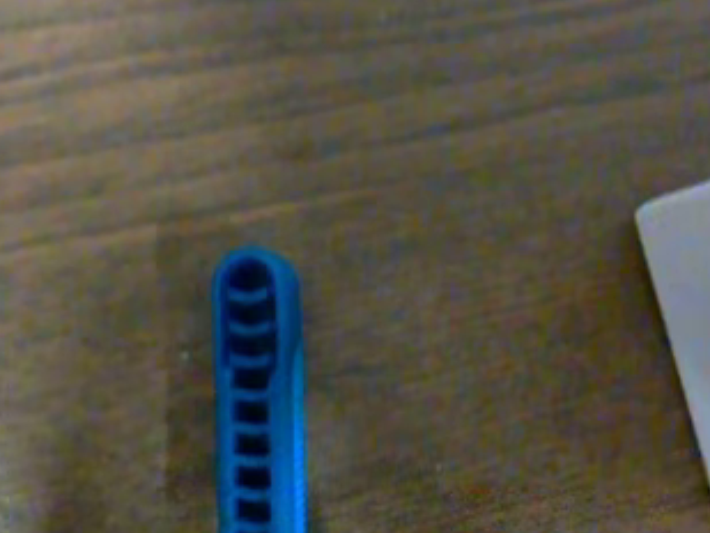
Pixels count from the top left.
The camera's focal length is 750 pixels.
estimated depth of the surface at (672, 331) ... 4.7 inches
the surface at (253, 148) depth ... 4.5 inches
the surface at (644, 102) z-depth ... 5.0 inches
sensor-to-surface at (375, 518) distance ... 4.3 inches
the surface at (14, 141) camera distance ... 4.2 inches
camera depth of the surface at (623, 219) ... 4.8 inches
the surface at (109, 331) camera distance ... 4.2 inches
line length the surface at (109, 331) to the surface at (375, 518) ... 1.9 inches
